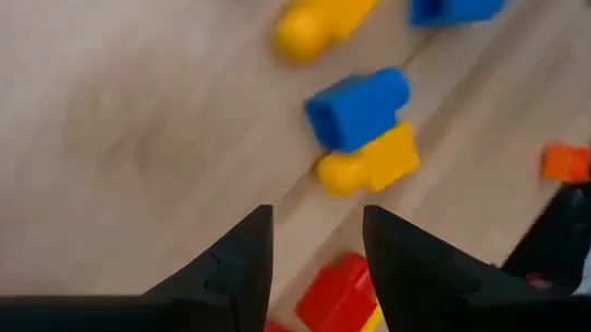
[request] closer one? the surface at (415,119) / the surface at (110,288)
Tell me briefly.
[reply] Should be the surface at (110,288).
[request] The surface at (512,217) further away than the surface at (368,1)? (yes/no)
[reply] Yes.
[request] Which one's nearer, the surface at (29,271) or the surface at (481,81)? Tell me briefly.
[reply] Closer: the surface at (29,271)
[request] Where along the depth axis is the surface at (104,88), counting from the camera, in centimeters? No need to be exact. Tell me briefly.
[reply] Roughly 17 cm from the viewpoint.
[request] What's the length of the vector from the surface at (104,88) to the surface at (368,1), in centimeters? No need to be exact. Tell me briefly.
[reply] Just about 14 cm.
